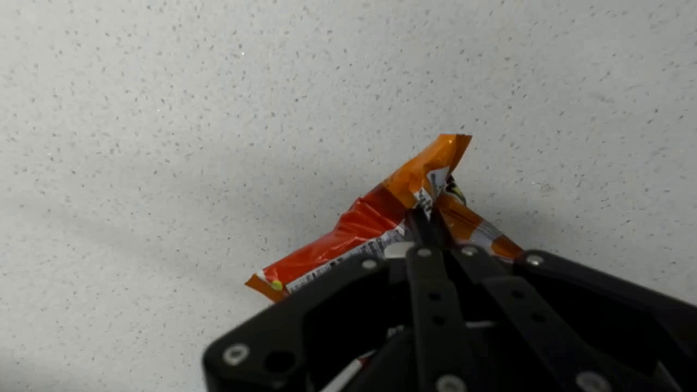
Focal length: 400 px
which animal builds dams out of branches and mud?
The beaver

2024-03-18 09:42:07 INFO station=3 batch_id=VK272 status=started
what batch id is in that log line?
VK272

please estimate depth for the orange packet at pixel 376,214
about 6.7 inches

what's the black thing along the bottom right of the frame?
It's the robot's gripper, with screws visible on it.

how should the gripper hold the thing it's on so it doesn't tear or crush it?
Gentle pinch, low force

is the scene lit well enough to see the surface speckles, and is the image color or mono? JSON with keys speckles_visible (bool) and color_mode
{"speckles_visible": true, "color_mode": "color"}

